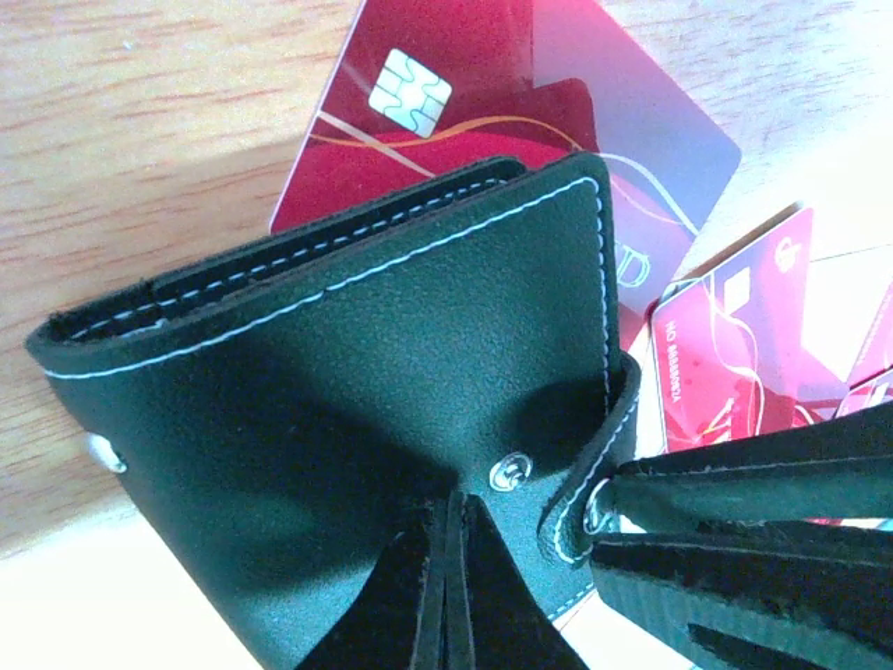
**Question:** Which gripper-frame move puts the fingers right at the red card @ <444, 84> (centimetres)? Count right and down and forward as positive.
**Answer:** -0.1, -7.0, +1.4

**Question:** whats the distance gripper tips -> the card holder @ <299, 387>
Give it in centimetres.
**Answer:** 4.2

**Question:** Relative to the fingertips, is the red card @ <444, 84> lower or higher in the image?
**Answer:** higher

